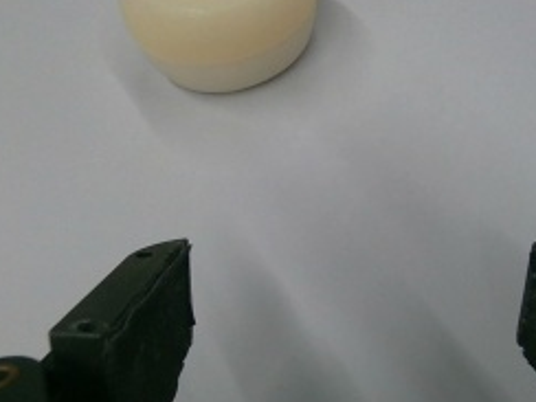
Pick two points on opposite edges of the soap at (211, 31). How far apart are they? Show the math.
Physical size ≈ 5.9 cm
Edges: (130, 31), (310, 31)
Apparent size = 310 − 130 = 180 px
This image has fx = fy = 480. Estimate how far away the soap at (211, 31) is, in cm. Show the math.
Depth = focal length × physical size / apparent size = 480 × 5.9 / 180 = 15.7 cm
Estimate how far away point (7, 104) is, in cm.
17.8
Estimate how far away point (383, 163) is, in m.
0.150
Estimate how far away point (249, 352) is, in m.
0.128
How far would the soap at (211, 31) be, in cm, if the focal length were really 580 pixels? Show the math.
Depth = focal length × physical size / apparent size = 580 × 5.9 / 180 = 19.0 cm
